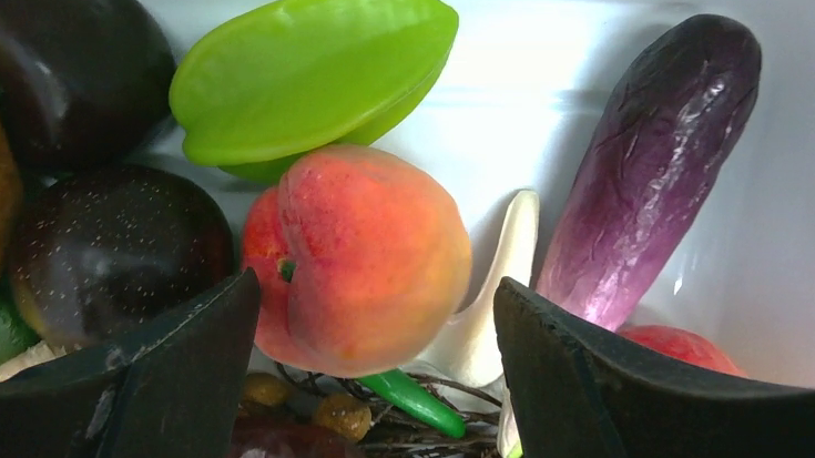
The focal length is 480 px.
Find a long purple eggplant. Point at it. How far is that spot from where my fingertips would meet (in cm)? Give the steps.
Where the fingertips would meet: pixel (374, 288), depth ≈ 14.9 cm
Long purple eggplant: pixel (684, 95), depth ≈ 15.0 cm
Ahead = object depth − fingertip depth = 15.0 − 14.9 = 0.1 cm
Right of the fingertips ≈ 9.8 cm
Down from the fingertips ≈ -6.0 cm
Distance = √(ahead² + right² + down²) = √(0.1² + 9.8² + (-6.0)²) = 11.5 cm
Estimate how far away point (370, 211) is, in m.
0.13
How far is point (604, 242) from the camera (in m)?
0.16
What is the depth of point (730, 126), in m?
0.15
